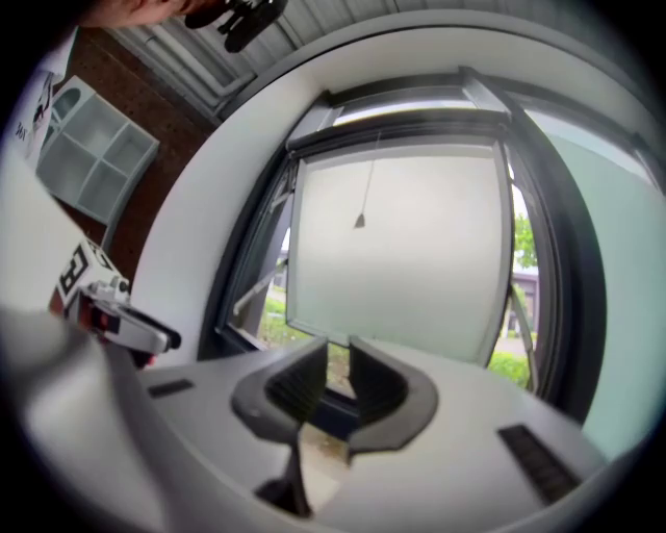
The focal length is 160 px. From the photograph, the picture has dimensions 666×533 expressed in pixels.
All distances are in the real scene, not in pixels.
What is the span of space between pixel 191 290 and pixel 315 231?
0.509 metres

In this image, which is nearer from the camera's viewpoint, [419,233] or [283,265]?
[419,233]

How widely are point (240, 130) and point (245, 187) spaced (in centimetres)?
23.2

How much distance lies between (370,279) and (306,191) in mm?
490

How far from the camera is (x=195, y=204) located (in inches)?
14.62

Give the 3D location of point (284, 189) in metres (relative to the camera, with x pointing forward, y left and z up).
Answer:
(0.617, 0.223, 0.308)

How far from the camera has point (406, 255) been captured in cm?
49.4

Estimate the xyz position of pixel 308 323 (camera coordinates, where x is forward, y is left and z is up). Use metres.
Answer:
(0.680, 0.129, -0.280)

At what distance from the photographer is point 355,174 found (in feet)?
1.874

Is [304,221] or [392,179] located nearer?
[392,179]

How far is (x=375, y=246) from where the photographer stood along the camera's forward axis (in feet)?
1.781

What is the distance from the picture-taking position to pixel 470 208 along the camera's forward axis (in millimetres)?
392

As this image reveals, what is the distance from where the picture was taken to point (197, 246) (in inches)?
15.70

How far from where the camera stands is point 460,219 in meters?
0.410

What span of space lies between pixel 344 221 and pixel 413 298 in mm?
374

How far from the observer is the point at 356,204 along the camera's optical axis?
57.2 cm

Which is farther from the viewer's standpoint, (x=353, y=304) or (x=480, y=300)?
(x=353, y=304)

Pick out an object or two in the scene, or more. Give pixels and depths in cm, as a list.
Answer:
- weight (359, 220): 56.7 cm
